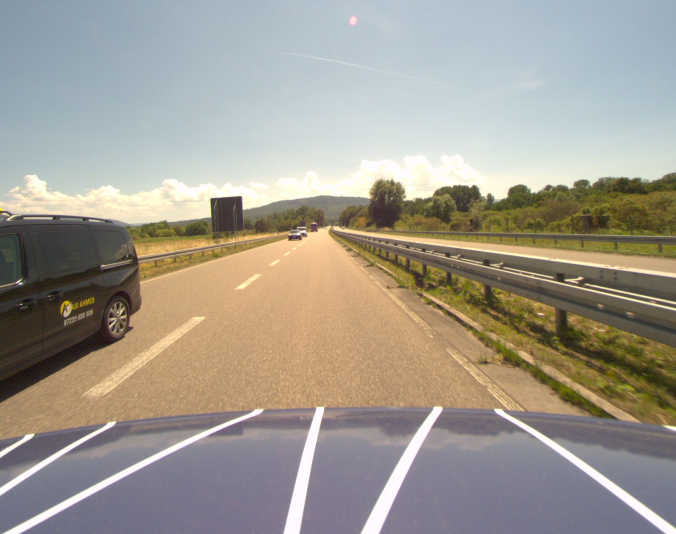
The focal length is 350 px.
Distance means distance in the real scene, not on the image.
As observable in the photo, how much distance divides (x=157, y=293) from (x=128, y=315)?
4818 mm

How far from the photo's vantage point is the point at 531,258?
15.2 m

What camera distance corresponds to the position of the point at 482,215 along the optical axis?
55.9 meters

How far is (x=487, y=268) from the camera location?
6.63m

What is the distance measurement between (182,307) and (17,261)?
4407 millimetres

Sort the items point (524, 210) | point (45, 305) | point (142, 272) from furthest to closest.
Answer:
point (524, 210) > point (142, 272) > point (45, 305)

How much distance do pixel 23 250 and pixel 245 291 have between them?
246 inches

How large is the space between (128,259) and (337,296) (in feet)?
15.3

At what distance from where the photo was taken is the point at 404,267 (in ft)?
43.7

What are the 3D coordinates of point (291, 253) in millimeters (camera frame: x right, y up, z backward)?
(-3211, 929, -23218)

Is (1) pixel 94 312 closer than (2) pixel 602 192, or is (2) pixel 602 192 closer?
(1) pixel 94 312

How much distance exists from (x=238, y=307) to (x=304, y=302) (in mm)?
1489

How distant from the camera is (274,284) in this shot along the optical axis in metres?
10.7

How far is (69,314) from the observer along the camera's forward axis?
4026 mm

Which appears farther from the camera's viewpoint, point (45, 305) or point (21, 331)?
point (45, 305)

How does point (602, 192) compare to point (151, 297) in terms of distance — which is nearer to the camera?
point (151, 297)

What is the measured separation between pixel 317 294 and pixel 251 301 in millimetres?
1654

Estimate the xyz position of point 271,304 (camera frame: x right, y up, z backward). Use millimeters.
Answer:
(-1529, -825, -7900)

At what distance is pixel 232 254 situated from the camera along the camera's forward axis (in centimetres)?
2416

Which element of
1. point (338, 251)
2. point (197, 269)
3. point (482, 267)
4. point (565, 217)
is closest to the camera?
point (482, 267)

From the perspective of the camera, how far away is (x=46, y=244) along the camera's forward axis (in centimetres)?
383

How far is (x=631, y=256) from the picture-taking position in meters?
14.6

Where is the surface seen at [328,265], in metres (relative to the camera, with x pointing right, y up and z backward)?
(-0.48, 0.10, -15.21)
